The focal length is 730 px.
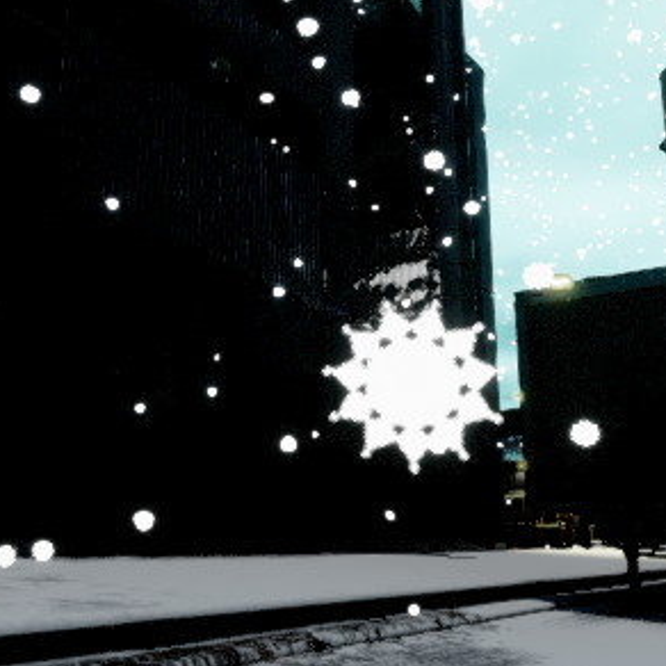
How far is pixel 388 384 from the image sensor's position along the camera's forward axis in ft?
2.52

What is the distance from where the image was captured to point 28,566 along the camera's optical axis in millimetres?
7418

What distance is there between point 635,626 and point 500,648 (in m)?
2.96

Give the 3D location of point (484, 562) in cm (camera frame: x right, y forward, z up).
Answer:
(269, 1474, -438)

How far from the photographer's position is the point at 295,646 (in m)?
5.09

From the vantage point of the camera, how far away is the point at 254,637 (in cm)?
521

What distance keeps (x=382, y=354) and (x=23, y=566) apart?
7841 mm

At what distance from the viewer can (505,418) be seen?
6641 centimetres

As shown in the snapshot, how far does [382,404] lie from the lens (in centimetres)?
76

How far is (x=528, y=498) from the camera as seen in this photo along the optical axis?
32.6 feet

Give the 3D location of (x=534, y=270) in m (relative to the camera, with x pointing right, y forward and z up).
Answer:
(1.18, 4.88, 0.38)

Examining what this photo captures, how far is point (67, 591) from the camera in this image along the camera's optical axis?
17.8ft

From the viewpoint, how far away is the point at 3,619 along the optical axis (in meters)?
3.70

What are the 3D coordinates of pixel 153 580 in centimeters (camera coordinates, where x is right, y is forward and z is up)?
(-177, 685, -241)
